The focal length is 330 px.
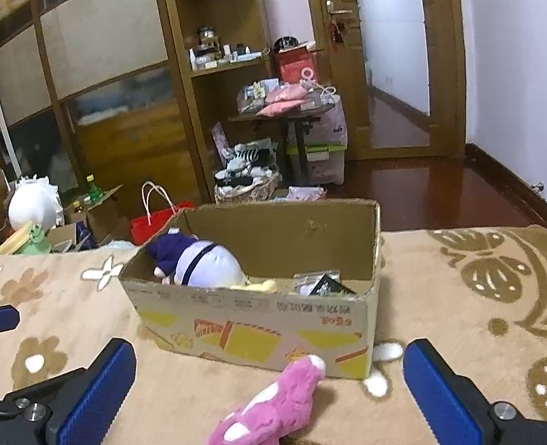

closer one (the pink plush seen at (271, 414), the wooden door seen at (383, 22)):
the pink plush
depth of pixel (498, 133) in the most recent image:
1.48 m
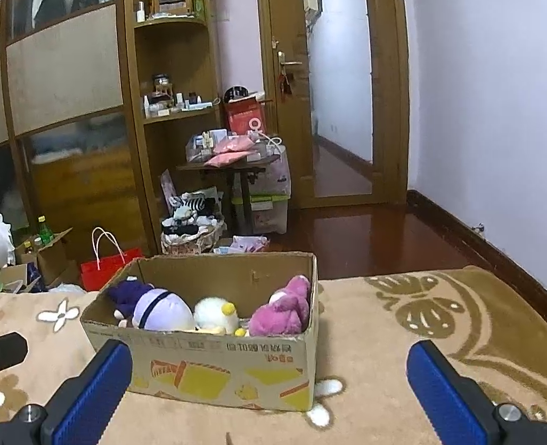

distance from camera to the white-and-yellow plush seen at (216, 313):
0.38 m
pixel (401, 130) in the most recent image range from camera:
1.96 m
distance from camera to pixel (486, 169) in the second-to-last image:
1.67 m
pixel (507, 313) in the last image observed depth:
0.40 m
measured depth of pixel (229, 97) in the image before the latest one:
1.49 m
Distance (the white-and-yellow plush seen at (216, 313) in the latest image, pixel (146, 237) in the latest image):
1.22 m
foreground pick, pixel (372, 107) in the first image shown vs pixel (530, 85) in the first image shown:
pixel (530, 85) in the first image shown
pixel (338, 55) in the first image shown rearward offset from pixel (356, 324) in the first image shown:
1.45 m
